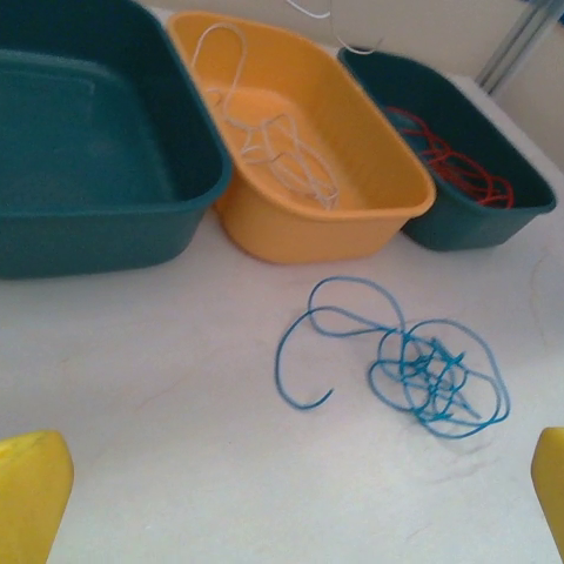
1. What translation, sideways and vertical only, points the jaws at the teal bin near (72, 155), in centimeters? Roughly is fine.
left by 16cm; up by 1cm
2. What is the remaining forward travel for the fingers to reach the teal bin near (72, 155), in centimeters? Roughly is fine.
25cm
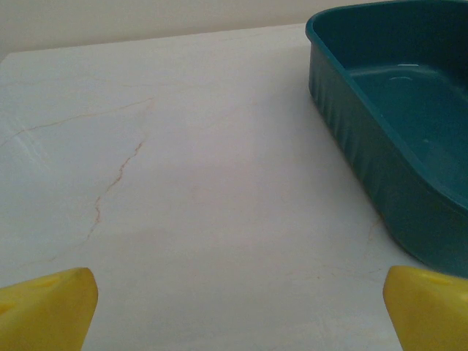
3. What translation, sideways and vertical only, points the jaws at the dark teal tray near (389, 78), in centimeters? Roughly is fine.
right by 15cm; up by 3cm
4. What is the remaining forward travel for the fingers to reach the dark teal tray, in centimeters? Roughly is fine.
23cm
